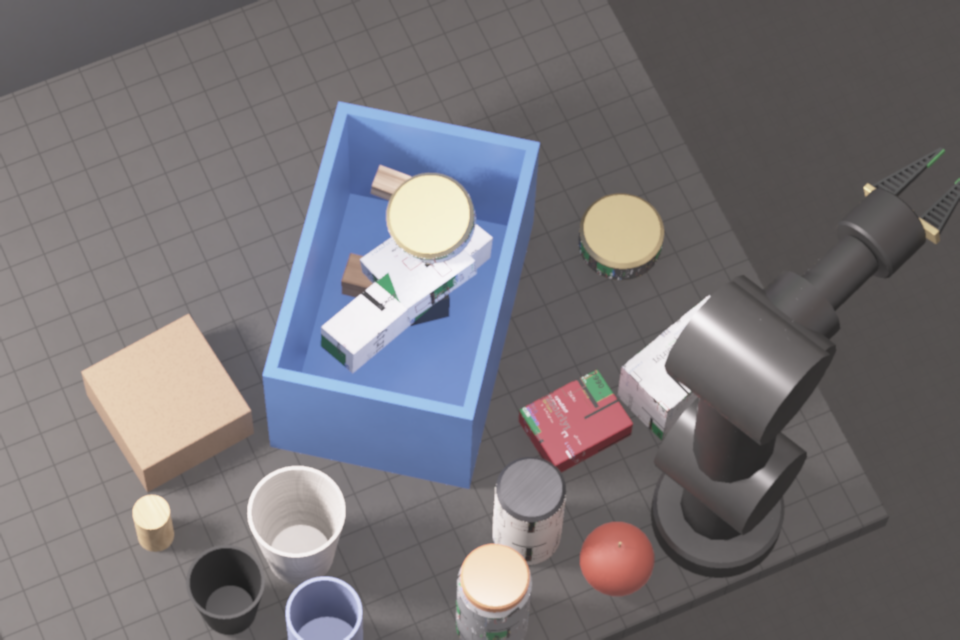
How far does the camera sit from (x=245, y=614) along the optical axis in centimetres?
279.4

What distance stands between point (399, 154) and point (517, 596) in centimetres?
48.7

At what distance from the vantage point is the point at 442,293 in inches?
115.74

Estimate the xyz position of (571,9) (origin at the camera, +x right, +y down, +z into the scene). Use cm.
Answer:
(9.7, -32.8, 316.4)

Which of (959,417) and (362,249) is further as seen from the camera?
(959,417)

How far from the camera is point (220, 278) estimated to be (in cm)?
302.1

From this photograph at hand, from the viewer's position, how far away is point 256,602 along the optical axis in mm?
2792

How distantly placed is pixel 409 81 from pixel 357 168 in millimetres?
157

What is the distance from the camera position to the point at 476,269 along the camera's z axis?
3.028 metres

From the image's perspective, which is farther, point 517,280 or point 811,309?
point 517,280

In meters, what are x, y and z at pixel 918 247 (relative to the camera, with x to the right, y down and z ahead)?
(0.397, -0.066, 2.717)

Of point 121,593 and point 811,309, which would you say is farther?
point 121,593

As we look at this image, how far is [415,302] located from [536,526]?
0.267 meters

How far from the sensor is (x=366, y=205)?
305.6cm

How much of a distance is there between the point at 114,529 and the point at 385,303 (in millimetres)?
342

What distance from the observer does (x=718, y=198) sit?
12.472 ft

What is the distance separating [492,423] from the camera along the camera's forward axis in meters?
2.959
